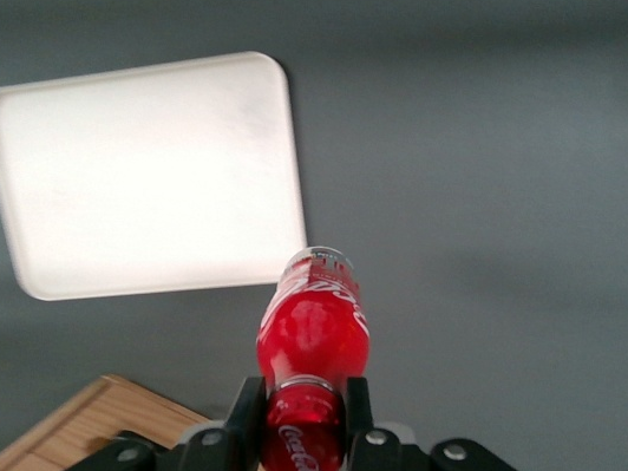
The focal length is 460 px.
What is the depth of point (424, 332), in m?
0.559
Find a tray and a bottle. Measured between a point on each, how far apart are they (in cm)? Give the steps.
Tray: at (146, 174), depth ≈ 54.9 cm
Bottle: at (313, 338), depth ≈ 17.5 cm
Offset in the image plane ≈ 24.6 cm
Depth offset = 54.9 - 17.5 = 37.4 cm
Straight-line distance = √(offset in the image plane² + depth offset²) = √(24.6² + 37.4²) = 44.8 cm
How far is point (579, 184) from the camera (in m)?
0.511
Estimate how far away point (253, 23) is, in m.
0.505
